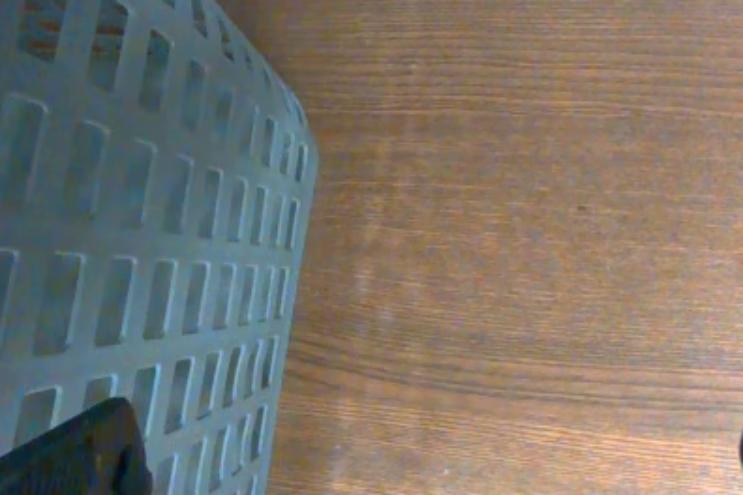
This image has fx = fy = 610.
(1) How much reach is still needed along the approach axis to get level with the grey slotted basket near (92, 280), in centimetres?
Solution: 7.7
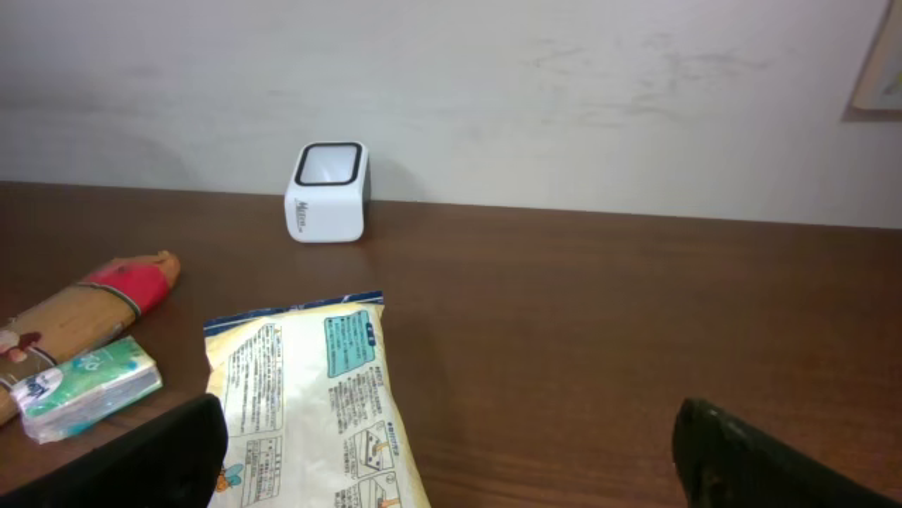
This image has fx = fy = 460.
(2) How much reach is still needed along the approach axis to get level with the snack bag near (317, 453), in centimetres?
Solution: 11.2
